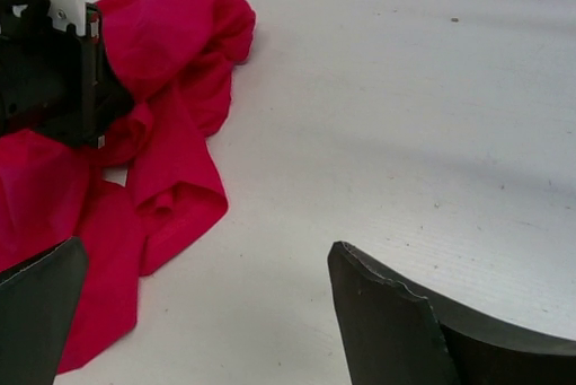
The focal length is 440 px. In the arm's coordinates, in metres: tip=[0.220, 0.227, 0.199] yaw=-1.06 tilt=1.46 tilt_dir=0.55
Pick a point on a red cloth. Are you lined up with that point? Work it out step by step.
Red cloth: at (35, 191)
Where the gripper would land, going straight down: (290, 368)
Gap right in the image ≈ -0.211 m
Gap up in the image ≈ 0.151 m
Image right, in the arm's axes = (cos(yaw), sin(yaw)) = (cos(-1.06), sin(-1.06)) = (0.489, -0.872)
Image up, in the arm's axes = (-sin(yaw), cos(yaw)) = (0.872, 0.489)
Move = gap right * image right + gap up * image up = -0.211 * (0.489, -0.872) + 0.151 * (0.872, 0.489) = (0.028, 0.258) m
New position = tip + move = (0.220, 0.227) + (0.028, 0.258) = (0.248, 0.485) m
Distance to move = sqrt(0.028^2 + 0.258^2) = 0.260 m
Lined up (within 0.02 m)? 0.260 >= 0.02, so no
